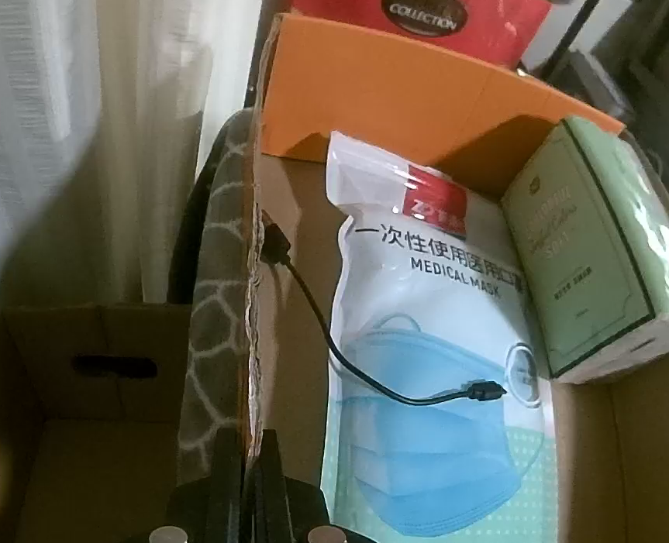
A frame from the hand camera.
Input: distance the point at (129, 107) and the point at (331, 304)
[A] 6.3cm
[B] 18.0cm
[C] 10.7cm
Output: B
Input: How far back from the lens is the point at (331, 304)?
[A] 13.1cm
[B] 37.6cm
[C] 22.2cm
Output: C
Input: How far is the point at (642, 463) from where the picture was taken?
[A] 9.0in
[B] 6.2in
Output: A
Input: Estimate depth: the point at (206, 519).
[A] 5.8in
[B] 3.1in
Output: B
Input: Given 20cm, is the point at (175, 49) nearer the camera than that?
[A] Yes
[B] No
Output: B
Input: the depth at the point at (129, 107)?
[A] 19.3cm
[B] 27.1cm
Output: B
